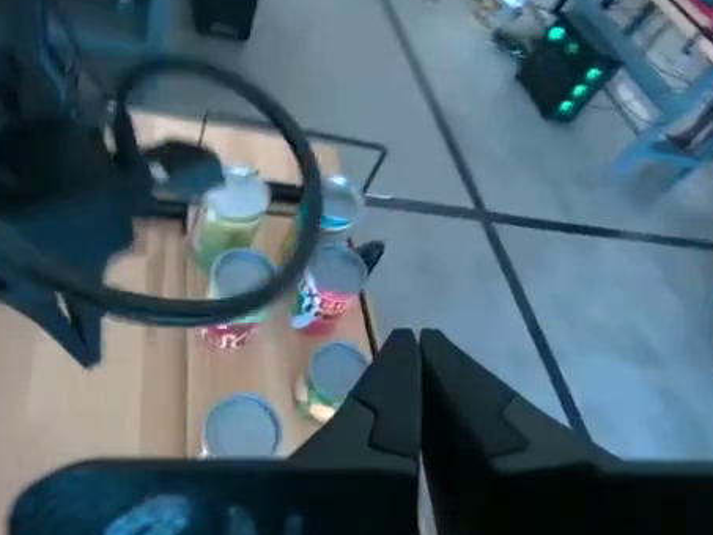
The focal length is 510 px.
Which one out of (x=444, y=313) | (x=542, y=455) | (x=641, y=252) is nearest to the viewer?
(x=542, y=455)

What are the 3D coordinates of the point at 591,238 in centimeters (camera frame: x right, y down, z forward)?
(126.9, -15.8, 274.7)

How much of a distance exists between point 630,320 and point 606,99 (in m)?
2.341

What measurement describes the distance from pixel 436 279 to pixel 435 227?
0.305 meters

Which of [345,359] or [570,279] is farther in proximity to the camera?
[570,279]

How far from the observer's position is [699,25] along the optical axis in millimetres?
2711

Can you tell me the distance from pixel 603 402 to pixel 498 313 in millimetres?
541

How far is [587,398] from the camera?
2004 millimetres

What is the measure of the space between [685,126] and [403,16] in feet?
6.826

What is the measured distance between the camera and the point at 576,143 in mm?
3421

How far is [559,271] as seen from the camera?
2.452 m

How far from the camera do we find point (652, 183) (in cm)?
347.6

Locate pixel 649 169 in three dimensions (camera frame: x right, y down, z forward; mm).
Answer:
(2081, -699, 3595)

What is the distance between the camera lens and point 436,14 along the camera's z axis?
3883 mm

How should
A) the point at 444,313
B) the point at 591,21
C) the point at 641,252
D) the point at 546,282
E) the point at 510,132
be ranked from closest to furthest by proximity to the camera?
1. the point at 444,313
2. the point at 546,282
3. the point at 641,252
4. the point at 510,132
5. the point at 591,21

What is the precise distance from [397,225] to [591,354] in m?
0.998

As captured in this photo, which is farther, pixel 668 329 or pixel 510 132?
pixel 510 132

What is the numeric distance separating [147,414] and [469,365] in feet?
1.563

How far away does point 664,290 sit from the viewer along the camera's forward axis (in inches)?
106.55

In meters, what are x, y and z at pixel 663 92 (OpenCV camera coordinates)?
(1.903, -1.088, 3.129)

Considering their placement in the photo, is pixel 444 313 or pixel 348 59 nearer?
pixel 444 313

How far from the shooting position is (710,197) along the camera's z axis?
369.9 centimetres

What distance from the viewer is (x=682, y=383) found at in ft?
7.546
